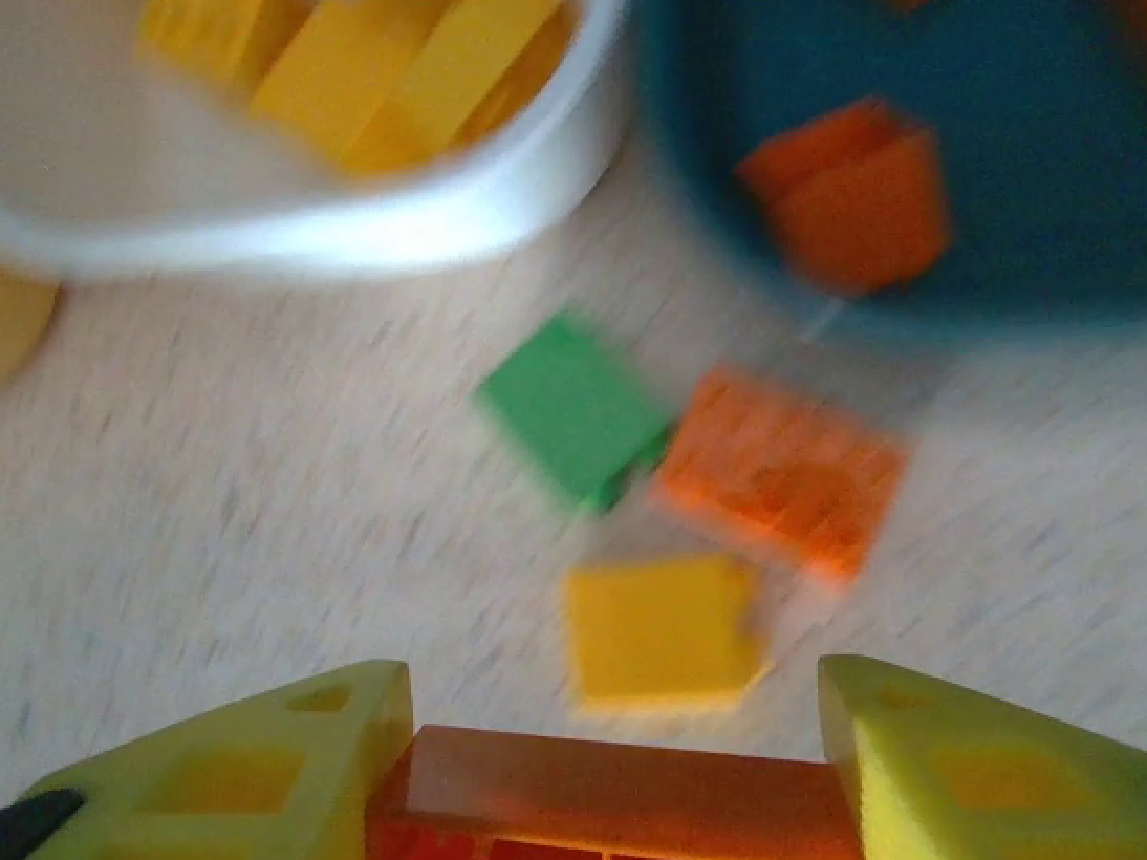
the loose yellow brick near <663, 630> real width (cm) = 4.4
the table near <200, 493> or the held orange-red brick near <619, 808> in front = held orange-red brick
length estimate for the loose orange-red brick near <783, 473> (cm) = 4.7
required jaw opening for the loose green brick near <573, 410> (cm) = 4.0
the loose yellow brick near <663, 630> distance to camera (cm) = 18.1
